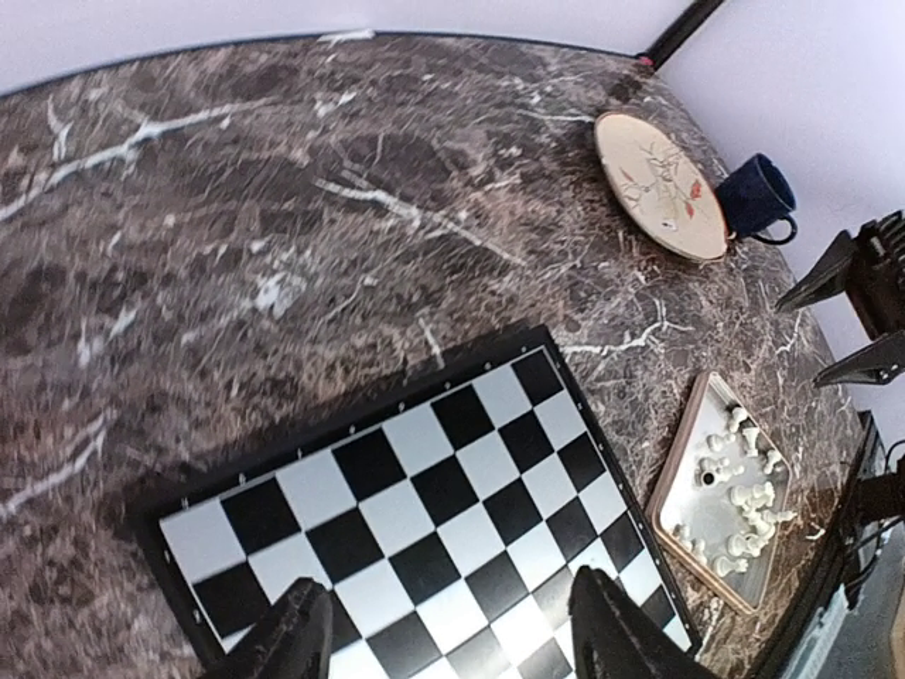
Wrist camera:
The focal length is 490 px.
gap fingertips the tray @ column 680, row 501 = 32.4 cm
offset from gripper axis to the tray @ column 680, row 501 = right 19.0 cm, down 17.0 cm
